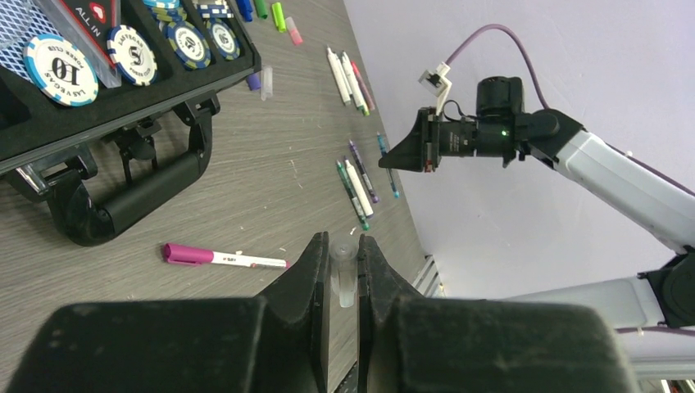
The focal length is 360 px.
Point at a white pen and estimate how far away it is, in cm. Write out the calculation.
Location: (336, 67)
Edges: (328, 47), (348, 102)
Apparent size = √((348 - 328)² + (102 - 47)²) = 59 px
True size ≈ 10.4 cm
Depth = focal length × true size / apparent size = 360 × 10.4 / 59 = 63.5 cm
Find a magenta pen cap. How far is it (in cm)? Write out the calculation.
Location: (179, 254)
Edges: (163, 251), (212, 260)
Apparent size = √((212 - 163)² + (260 - 251)²) = 50 px
True size ≈ 4.0 cm
Depth = focal length × true size / apparent size = 360 × 4.0 / 50 = 28.8 cm
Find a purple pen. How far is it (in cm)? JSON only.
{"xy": [353, 147], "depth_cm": 60.8}
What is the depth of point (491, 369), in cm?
3.0
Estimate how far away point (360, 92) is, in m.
0.70
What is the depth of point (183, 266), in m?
0.29
